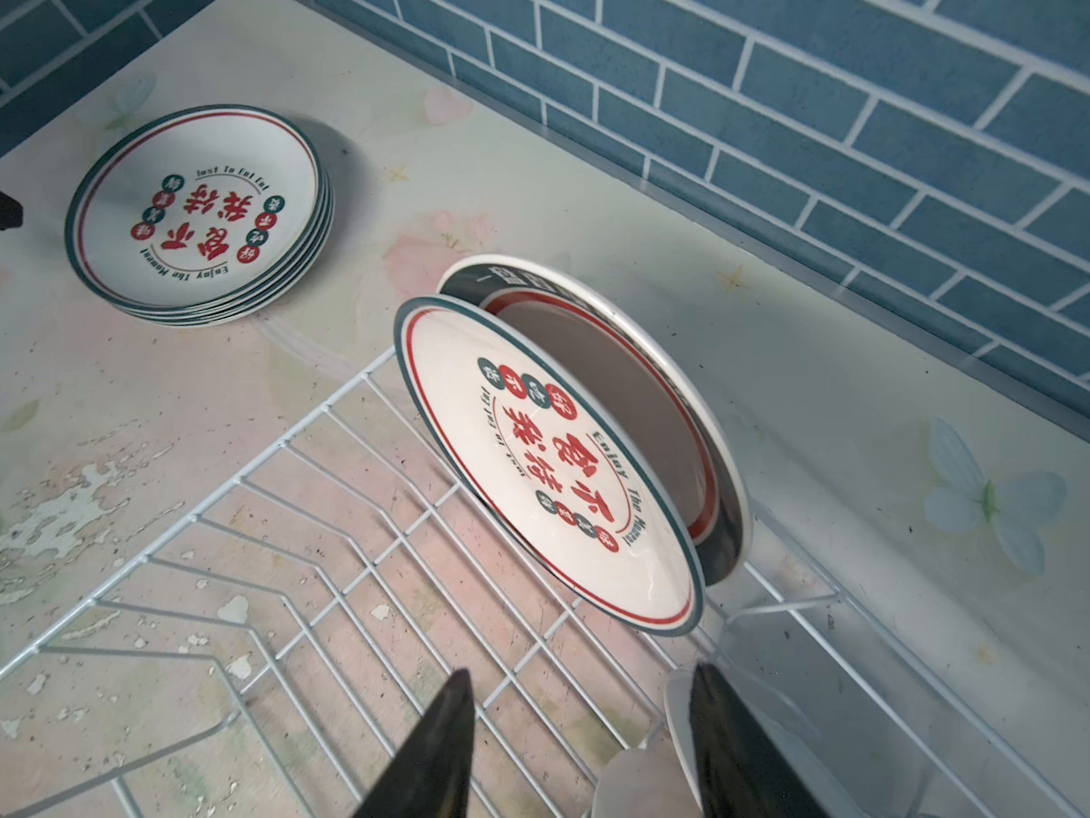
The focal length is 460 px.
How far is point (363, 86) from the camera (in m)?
0.48
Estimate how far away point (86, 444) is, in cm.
35.9
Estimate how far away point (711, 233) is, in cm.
42.4
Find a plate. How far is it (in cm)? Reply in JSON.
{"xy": [540, 450], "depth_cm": 25.0}
